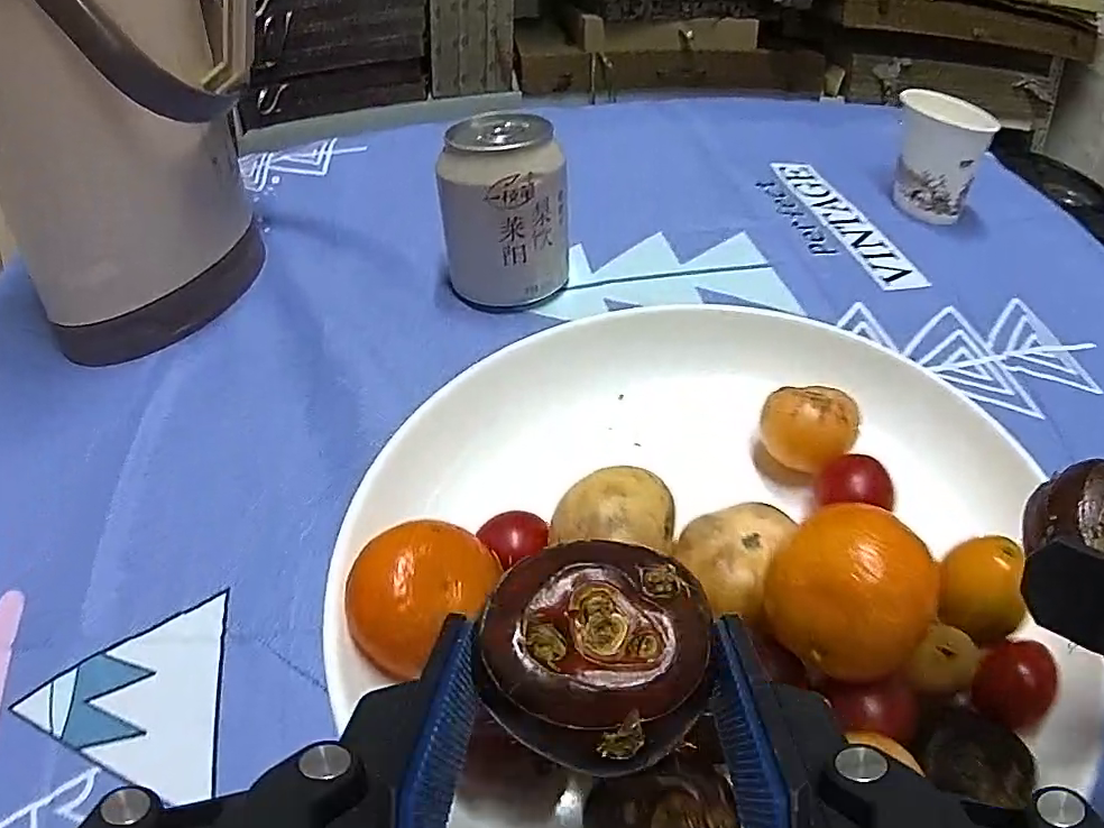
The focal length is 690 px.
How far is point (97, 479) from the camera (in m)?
0.268
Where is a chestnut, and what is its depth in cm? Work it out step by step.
Position in the image: (595, 633)
Opposite edges: (476, 659), (708, 659)
Span in pixels = 708 - 476 = 232 px
True span: about 3.8 cm
Distance = focal length * true span / span in pixels = 690 * 3.8 / 232 = 11.3 cm
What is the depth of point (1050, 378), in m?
0.319
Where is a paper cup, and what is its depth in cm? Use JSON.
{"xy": [950, 131], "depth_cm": 37.7}
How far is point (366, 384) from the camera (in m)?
0.310
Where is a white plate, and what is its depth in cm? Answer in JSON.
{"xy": [663, 389], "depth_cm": 28.7}
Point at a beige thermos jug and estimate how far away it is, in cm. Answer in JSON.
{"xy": [102, 65], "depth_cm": 21.9}
